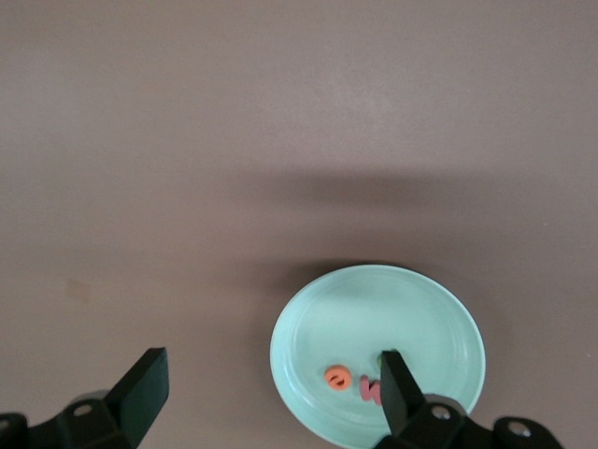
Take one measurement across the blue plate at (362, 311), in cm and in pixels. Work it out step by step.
True size ≈ 19.5 cm
Edge pixels: (277, 386), (470, 316)
Apparent size = sqrt((470 - 277)^2 + (386 - 316)^2) = 205 px
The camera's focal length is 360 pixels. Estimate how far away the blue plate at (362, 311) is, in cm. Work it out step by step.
Distance from the camera = focal length * true size / apparent size = 360 * 19.5 / 205 = 34.2 cm
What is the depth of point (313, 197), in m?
0.338
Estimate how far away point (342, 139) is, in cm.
32.2
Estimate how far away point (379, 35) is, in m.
0.298
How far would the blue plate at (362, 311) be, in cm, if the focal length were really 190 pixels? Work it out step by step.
Distance from the camera = focal length * true size / apparent size = 190 * 19.5 / 205 = 18.1 cm
